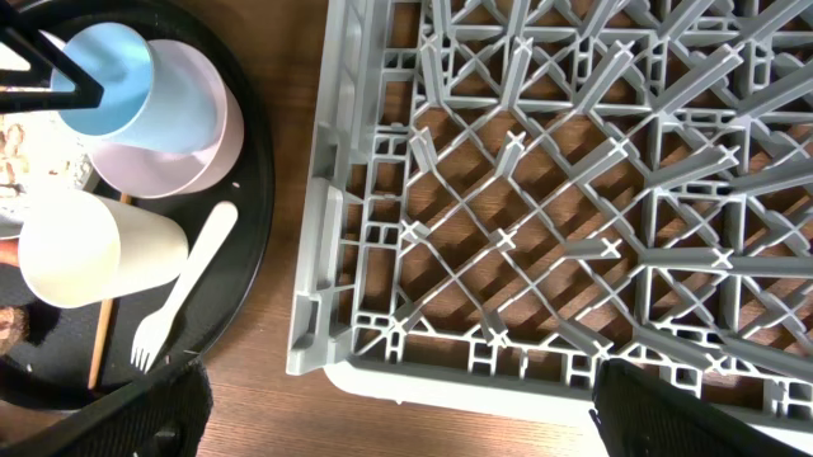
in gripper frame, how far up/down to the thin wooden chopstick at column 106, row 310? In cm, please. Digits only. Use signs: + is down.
13.8
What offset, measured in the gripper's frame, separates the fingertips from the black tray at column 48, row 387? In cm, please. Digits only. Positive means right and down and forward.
[-30.9, 20.3, 19.2]
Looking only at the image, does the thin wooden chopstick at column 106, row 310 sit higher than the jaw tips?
yes
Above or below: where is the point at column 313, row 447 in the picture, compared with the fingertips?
below
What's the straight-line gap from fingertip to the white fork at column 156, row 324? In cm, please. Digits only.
32.0
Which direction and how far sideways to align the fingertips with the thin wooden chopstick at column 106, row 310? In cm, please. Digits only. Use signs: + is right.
-25.6
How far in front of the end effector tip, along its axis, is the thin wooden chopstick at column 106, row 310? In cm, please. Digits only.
21.5
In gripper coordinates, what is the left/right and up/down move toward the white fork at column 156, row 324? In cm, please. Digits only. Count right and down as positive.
[-20.5, 14.2]
